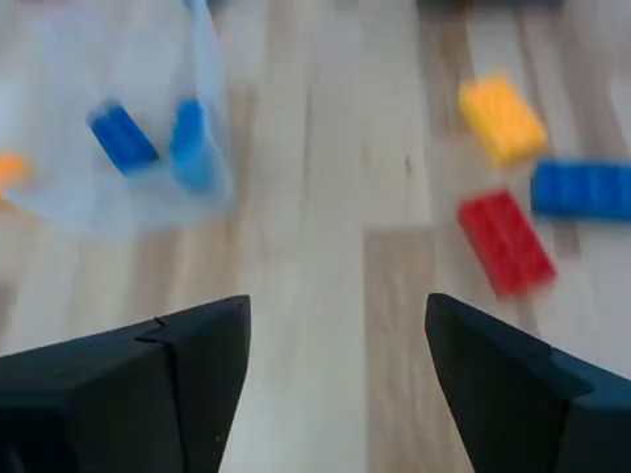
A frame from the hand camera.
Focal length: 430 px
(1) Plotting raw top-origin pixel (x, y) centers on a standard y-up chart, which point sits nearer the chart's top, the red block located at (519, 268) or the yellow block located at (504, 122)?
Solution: the red block
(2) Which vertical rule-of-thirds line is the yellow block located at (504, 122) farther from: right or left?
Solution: left
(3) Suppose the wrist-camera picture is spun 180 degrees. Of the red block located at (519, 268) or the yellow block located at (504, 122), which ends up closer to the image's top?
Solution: the red block
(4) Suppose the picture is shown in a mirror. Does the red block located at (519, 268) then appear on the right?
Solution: no
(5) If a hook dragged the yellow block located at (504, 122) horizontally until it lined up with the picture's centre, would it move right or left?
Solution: left
